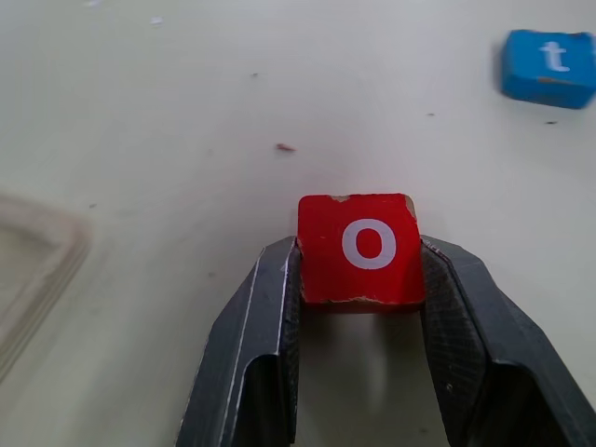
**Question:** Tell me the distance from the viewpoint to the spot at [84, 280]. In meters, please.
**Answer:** about 0.108 meters

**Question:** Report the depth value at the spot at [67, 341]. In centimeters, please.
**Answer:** about 9.9 centimeters

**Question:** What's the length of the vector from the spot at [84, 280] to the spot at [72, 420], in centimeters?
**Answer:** about 3.7 centimeters

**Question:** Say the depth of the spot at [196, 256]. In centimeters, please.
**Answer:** about 11.1 centimeters

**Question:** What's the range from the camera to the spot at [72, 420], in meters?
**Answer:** about 0.090 meters

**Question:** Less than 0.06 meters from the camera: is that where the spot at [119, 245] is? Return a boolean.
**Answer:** false

